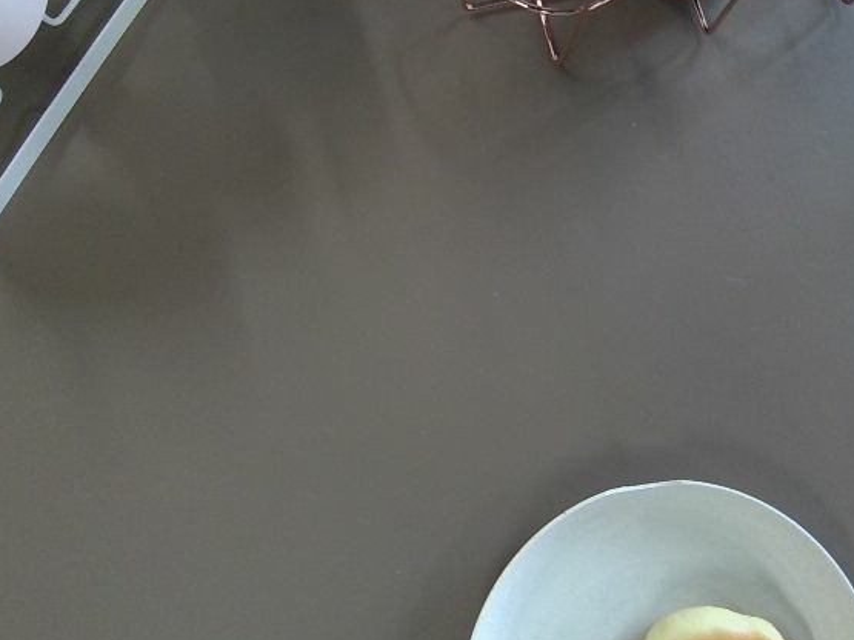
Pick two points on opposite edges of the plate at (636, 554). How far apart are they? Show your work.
True span ≈ 16.2 cm
Edges: (508, 564), (837, 564)
Apparent span = 837 − 508 = 329 px
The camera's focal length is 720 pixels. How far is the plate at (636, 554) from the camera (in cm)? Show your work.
Depth = focal length × true span / apparent span = 720 × 16.2 / 329 = 35.5 cm
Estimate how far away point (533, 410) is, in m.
0.364
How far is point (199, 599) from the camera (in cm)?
33.7
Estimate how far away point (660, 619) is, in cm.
35.0
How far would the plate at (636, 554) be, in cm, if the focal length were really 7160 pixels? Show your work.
Depth = focal length × true span / apparent span = 7160 × 16.2 / 329 = 352.6 cm
